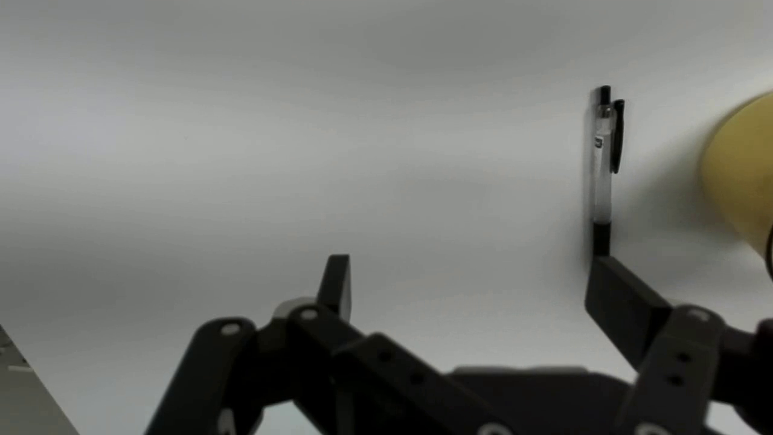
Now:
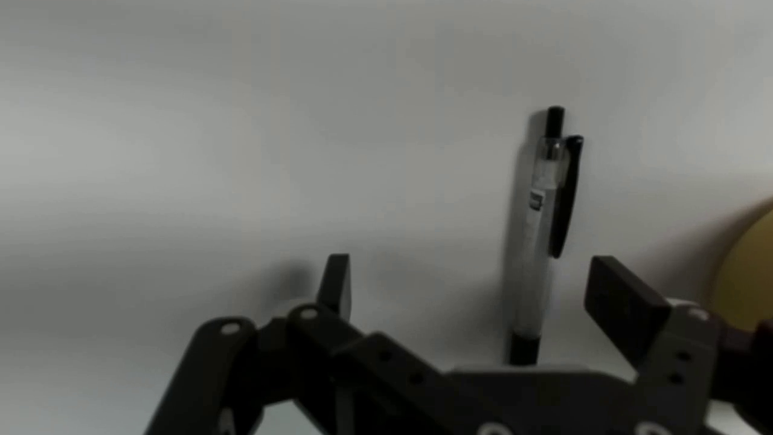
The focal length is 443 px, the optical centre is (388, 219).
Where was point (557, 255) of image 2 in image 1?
[615, 172]
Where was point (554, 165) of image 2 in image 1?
[607, 120]
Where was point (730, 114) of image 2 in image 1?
[724, 69]
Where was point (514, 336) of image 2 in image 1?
[594, 224]
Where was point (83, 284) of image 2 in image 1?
[342, 222]
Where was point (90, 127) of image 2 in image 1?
[342, 140]
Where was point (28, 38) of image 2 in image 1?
[310, 101]
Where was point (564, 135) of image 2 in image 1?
[612, 101]
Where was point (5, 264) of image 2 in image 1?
[303, 217]
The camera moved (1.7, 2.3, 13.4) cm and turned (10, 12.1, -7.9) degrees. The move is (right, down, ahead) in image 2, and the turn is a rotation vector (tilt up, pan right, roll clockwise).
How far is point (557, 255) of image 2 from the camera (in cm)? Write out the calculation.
Same point in image 1: (615, 172)
Lens distortion: small
Corrected for the turn = (615, 172) rotated by (-10, -12.1, 7.9) degrees = (506, 273)
Parallax in x = 506 − 557 = -51 px
Pixels from centre = 506 − 388 = 118 px
Depth = (focal length × move right − pixels from centre × move ahead) ÷ parallax = (443 × 1.7 − 118 × 13.4) ÷ (-51) = (753.1 − 1581.2) ÷ (-51) = -828.1 ÷ (-51) = 16.2 cm
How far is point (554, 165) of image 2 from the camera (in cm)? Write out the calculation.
Same point in image 1: (607, 120)
Lens distortion: small
Corrected for the turn = (607, 120) rotated by (-10, -12.1, 7.9) degrees = (503, 225)
Parallax in y = 225 − 165 = 60 px
Pixels from centre = 225 − 219 = 6 px
Depth = (focal length × move down − pixels from centre × move ahead) ÷ parallax = (443 × 2.3 − 6 × 13.4) ÷ 60 = (1018.9 − 80.4) ÷ 60 = 938.5 ÷ 60 = 15.6 cm
